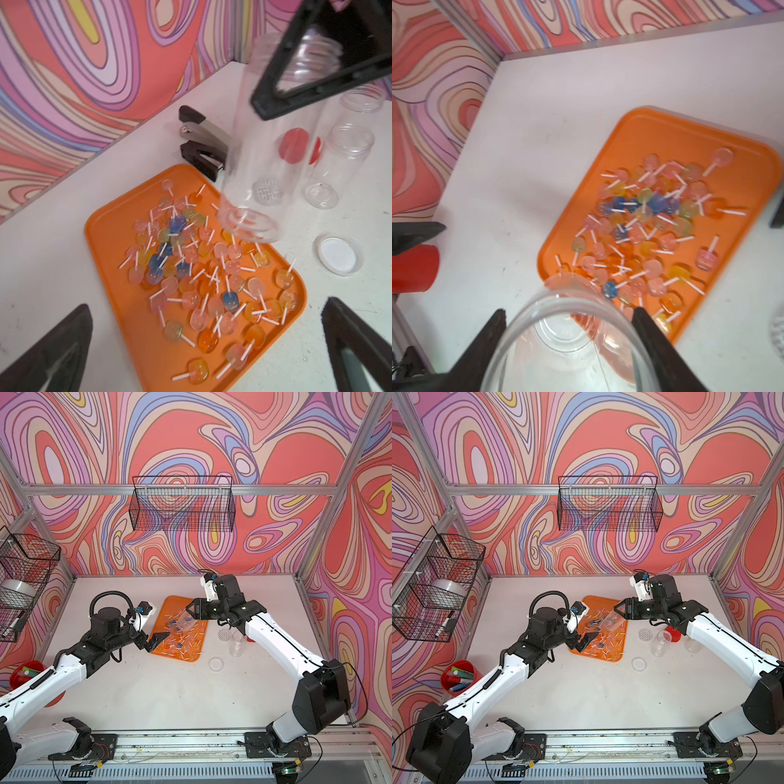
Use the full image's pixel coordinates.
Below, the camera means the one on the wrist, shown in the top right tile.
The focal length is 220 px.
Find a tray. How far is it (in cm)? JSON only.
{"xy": [659, 128], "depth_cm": 33.8}
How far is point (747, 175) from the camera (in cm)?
26.2
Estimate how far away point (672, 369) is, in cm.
6.3
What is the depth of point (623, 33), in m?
0.457
